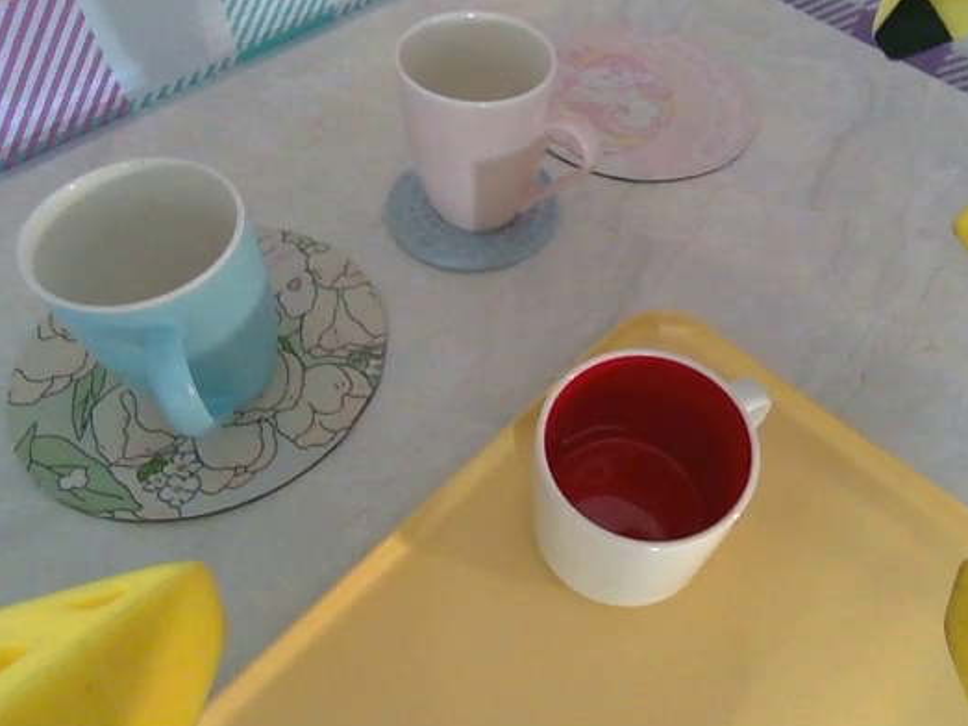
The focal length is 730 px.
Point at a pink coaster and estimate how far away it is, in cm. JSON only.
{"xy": [672, 112], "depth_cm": 52.5}
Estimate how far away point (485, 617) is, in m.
0.309
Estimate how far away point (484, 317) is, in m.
0.406
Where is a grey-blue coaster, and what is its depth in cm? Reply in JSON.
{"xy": [443, 245], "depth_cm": 42.8}
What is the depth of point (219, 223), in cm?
31.9
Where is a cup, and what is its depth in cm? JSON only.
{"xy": [141, 258], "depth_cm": 33.3}
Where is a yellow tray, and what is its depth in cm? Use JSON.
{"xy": [446, 656], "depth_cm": 29.8}
